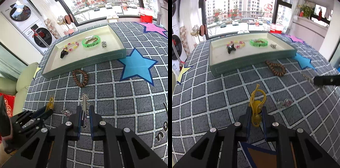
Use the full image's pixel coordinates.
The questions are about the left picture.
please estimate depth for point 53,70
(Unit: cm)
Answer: 24.3 centimeters.
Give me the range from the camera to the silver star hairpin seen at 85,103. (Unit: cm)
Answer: 12.5 centimeters.
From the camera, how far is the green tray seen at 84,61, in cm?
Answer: 21.4 centimeters.
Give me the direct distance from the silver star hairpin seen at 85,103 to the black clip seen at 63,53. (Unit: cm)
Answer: 25.3 centimeters.
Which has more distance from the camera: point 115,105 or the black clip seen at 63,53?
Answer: The black clip seen at 63,53.
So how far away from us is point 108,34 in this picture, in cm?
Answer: 27.7 centimeters.
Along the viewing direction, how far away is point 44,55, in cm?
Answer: 43.0 centimeters.
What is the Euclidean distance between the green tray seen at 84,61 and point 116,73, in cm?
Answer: 9.1 centimeters.
